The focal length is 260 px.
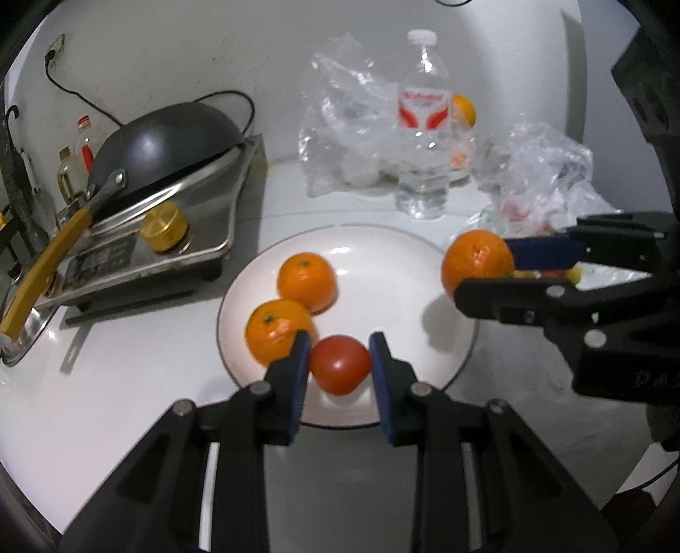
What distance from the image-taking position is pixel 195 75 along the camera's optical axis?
1.222ft

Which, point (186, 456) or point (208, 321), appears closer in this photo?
point (186, 456)

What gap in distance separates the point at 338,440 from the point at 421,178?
0.856ft

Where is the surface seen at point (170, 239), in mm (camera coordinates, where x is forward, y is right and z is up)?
(167, -127, 27)

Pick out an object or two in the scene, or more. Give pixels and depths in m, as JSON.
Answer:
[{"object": "white plate", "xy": [383, 255], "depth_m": 0.221}, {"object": "red tomato", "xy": [339, 364], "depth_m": 0.102}]

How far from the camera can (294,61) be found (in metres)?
0.403

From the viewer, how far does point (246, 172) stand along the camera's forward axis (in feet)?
0.887

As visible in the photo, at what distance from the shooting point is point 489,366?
0.145m

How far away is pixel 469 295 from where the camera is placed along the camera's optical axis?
10.0 cm

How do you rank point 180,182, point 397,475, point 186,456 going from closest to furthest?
1. point 186,456
2. point 397,475
3. point 180,182

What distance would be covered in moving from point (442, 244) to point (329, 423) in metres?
0.207

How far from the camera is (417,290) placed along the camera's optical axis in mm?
197

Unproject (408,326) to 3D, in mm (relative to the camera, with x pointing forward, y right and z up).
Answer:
(175, 49, -36)

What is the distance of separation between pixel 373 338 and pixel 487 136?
28.08 inches

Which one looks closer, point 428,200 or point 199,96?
point 428,200

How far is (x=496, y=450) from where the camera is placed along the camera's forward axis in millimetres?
47

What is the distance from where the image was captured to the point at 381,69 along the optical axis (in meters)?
0.437

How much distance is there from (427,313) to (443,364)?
50 millimetres
